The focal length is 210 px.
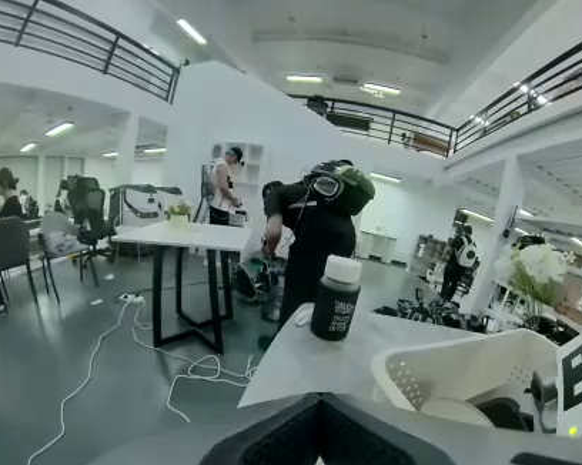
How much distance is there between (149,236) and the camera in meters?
1.105

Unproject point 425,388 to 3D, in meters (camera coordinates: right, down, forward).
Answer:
(0.133, 0.149, 0.150)

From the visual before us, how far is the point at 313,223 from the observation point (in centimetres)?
99.4

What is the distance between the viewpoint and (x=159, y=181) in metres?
3.942

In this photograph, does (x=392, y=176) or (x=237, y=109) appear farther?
(x=392, y=176)

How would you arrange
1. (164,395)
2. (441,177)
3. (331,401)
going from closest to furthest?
(331,401)
(164,395)
(441,177)

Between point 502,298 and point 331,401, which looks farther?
point 502,298

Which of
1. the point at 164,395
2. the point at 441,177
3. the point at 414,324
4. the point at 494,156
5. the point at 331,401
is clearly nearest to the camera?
the point at 331,401

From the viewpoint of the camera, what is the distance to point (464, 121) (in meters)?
3.686

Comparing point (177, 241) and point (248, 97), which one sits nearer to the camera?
point (177, 241)

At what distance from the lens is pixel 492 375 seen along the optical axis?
0.619 feet

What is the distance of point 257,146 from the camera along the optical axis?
3.511 m

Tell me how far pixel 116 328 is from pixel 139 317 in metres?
0.208

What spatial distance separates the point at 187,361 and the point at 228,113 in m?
3.753

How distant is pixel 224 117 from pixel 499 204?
166.95 inches

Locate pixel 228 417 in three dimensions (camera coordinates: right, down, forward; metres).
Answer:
(-0.026, 0.068, 0.062)

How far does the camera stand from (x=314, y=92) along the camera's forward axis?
494.9 centimetres

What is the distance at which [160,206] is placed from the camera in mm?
3246

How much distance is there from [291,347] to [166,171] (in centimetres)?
439.5

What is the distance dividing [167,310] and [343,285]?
5.807 ft

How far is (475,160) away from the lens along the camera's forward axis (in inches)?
116.23

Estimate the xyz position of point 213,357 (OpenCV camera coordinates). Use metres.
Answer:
(-0.515, 0.759, 1.181)

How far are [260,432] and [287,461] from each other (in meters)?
0.025
